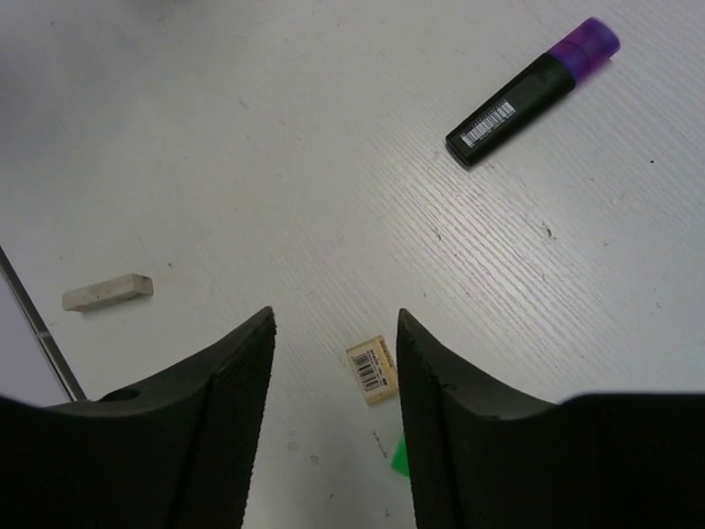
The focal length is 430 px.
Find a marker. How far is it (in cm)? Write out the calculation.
Position in the image: (564, 66)
Edges: (453, 155), (610, 30)
Span in pixels = √((610 − 453)² + (155 − 30)²) = 201 px
Physical span ≈ 10.9 cm
Depth = focal length × physical span / span in pixels = 430 × 10.9 / 201 = 23.3 cm
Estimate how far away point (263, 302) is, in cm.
27.2
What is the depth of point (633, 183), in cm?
23.7
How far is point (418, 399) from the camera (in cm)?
9.9
